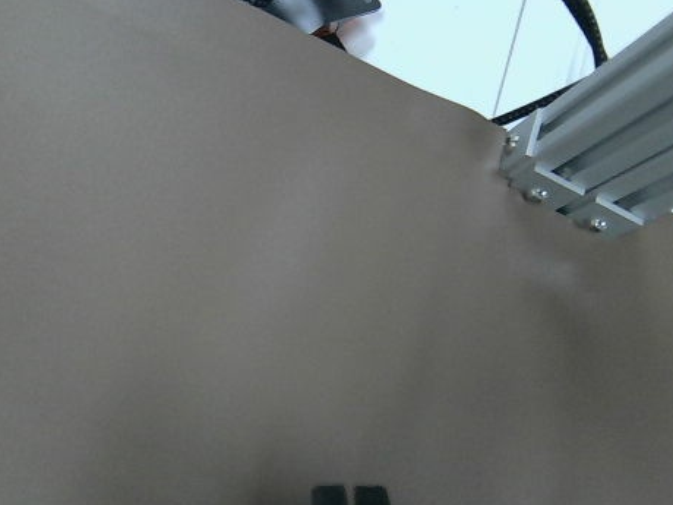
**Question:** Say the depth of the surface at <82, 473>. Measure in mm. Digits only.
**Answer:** 228

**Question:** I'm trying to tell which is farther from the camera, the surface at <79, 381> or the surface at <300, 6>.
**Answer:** surface at <300, 6>

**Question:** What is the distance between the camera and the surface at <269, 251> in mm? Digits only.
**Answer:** 278

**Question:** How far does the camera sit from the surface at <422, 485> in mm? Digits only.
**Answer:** 271

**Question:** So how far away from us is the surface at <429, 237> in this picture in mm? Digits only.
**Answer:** 304

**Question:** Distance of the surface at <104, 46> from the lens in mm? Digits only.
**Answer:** 275

